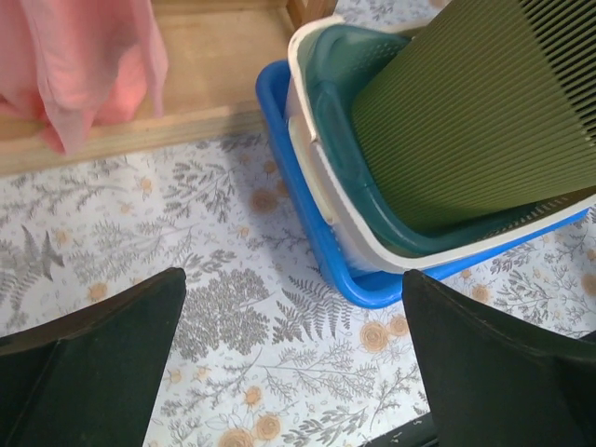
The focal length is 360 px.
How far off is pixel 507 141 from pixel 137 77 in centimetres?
46.4

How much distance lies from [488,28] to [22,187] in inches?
21.04

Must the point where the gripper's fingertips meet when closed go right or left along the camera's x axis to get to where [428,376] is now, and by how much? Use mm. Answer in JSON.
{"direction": "right", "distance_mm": 47}

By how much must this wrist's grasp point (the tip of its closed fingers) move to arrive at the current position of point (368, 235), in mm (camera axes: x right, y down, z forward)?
(62, -13, 160)

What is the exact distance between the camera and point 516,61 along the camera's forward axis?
287mm

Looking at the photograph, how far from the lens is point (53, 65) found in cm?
24.4

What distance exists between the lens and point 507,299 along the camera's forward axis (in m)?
0.555

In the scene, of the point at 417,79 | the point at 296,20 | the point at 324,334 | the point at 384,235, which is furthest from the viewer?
the point at 296,20

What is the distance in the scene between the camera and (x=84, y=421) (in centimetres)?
8.1

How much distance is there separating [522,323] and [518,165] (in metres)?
0.276

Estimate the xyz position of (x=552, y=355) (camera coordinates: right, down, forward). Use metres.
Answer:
(0.045, 0.022, 0.063)

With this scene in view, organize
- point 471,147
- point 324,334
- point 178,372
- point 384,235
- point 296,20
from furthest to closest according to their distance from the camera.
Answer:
point 296,20
point 324,334
point 178,372
point 471,147
point 384,235

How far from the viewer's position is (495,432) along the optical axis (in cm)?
8.1

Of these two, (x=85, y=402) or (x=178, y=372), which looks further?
(x=178, y=372)

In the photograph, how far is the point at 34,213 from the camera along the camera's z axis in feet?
1.433

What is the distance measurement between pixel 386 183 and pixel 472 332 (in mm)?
346

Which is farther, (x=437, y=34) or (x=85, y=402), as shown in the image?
(x=437, y=34)

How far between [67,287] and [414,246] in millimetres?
392

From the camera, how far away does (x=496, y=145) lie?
320 millimetres

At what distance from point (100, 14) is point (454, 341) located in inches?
11.09

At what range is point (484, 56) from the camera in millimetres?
307

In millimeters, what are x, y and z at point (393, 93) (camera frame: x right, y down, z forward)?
(104, -150, 402)

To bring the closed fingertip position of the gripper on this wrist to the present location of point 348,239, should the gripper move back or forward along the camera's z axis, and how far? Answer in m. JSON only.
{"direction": "forward", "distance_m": 0.201}

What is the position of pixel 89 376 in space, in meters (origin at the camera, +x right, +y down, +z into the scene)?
(-0.049, 0.034, 0.083)

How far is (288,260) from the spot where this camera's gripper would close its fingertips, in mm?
345

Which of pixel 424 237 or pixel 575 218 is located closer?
pixel 424 237

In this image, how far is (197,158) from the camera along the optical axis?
50.8 centimetres
